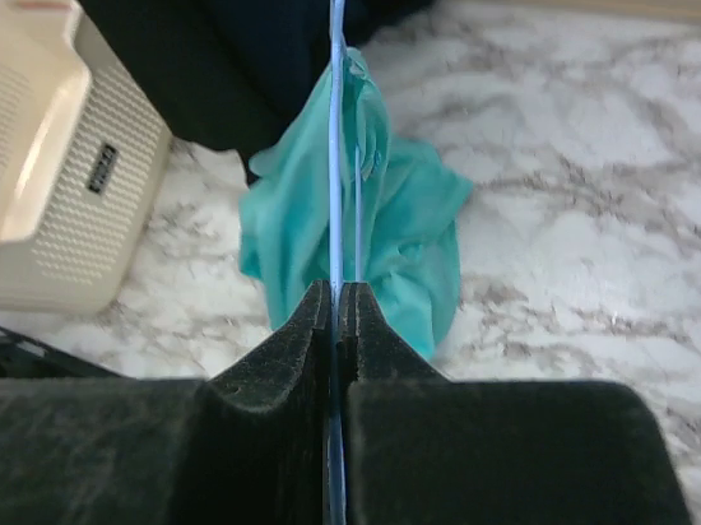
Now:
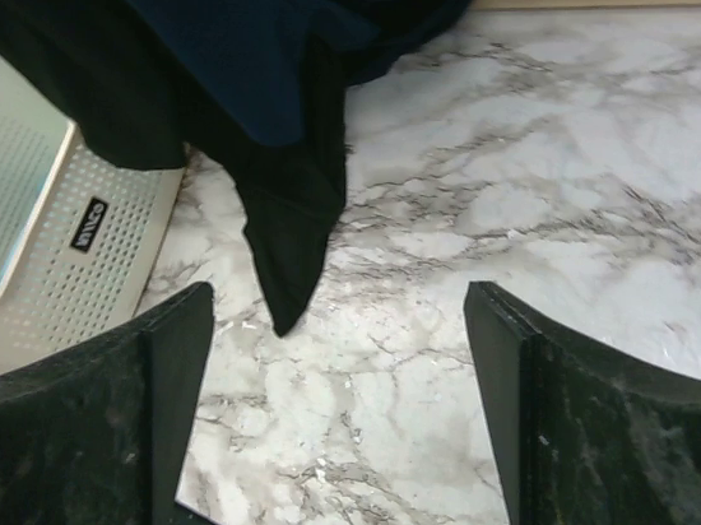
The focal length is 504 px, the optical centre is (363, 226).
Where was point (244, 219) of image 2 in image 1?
[240, 167]
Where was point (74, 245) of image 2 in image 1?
[91, 187]
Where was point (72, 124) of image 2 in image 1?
[88, 76]
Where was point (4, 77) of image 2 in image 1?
out of view
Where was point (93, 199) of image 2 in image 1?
[106, 146]
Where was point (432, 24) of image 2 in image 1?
[412, 6]
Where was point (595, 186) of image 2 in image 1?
[536, 153]
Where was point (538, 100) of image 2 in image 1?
[496, 79]
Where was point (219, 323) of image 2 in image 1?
[220, 256]
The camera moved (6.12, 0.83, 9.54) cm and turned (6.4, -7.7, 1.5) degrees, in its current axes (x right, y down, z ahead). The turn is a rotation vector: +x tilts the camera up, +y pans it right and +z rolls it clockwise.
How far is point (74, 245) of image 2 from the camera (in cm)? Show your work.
Match in image 1: (91, 187)
Lens distortion: small
With the camera's turn undone = (91, 187) rotated by (-6.4, 7.7, -1.5) degrees = (173, 250)
Shift in x = 173 - 74 = 99 px
Pixels from centre = 173 - 363 = -190 px
Depth = (focal length × move right - pixels from centre × move ahead) / shift = (504 × 6.12 - (-190) × 9.54) / 99 = (3084.48 - (-1812.6)) / 99 = 4897.08 / 99 = 49.5 cm
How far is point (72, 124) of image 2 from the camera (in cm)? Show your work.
Match in image 1: (88, 76)
Lens distortion: small
With the camera's turn undone = (88, 76) rotated by (-6.4, 7.7, -1.5) degrees = (173, 148)
Shift in x = 173 - 72 = 101 px
Pixels from centre = 173 - 363 = -190 px
Depth = (focal length × move right - pixels from centre × move ahead) / shift = (504 × 6.12 - (-190) × 9.54) / 101 = (3084.48 - (-1812.6)) / 101 = 4897.08 / 101 = 48.5 cm
